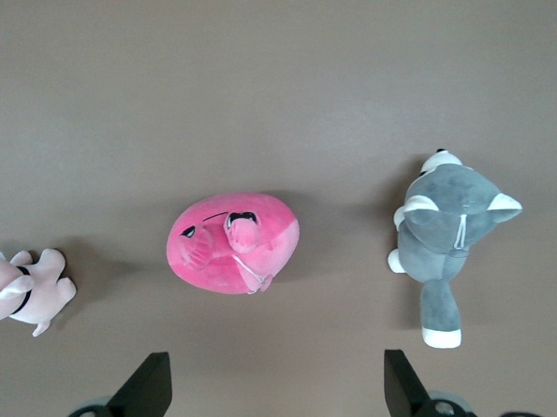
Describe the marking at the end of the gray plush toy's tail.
A white tip
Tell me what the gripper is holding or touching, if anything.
The gripper isn't holding or touching anything.
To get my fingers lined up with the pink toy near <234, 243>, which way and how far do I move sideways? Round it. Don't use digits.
Left six centimetres
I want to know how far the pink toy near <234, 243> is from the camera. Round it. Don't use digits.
Forty-one centimetres
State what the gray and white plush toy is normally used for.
It is normally used for playing with or cuddling.
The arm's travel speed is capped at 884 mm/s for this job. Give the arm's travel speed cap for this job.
The arm's travel speed is capped at 884 mm/s.
